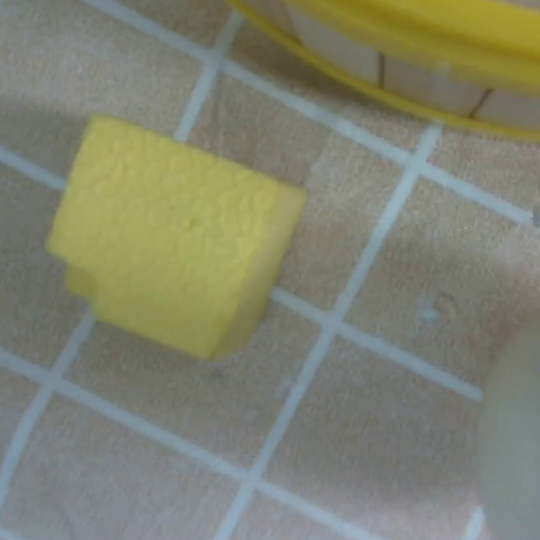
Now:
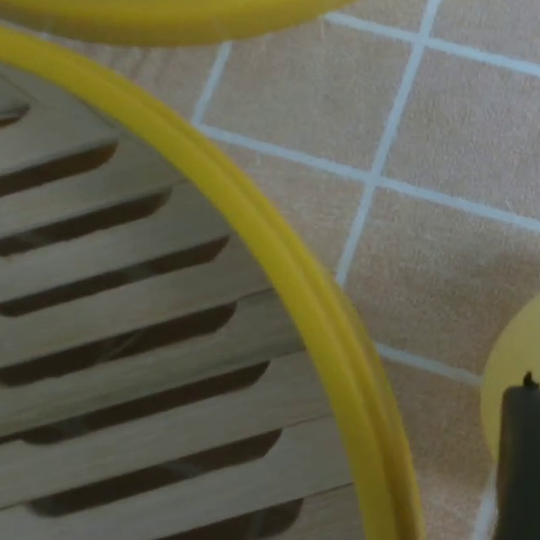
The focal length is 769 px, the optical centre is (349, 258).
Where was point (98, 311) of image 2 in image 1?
out of view
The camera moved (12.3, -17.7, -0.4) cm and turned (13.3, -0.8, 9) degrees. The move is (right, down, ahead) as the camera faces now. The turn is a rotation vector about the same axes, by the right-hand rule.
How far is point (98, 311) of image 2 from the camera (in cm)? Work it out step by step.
In image 1: out of view, so can't triangulate
Estimated depth ≈ 17.3 cm
